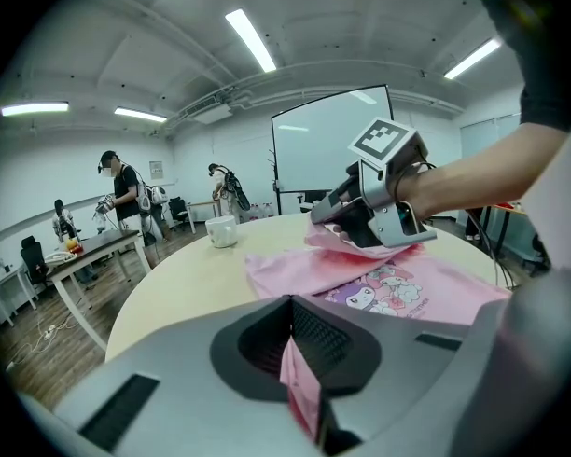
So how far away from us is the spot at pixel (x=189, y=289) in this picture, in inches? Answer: Roughly 9.4 in from the viewpoint.
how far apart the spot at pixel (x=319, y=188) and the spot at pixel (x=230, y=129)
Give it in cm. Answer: Somewhere around 330.9 cm.
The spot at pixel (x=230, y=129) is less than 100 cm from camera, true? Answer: no
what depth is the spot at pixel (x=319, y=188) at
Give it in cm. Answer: 130.7 cm.
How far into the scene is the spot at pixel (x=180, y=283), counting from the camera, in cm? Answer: It's roughly 25.9 cm from the lens.
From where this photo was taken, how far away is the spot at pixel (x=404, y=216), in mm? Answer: I'd estimate 127 mm.
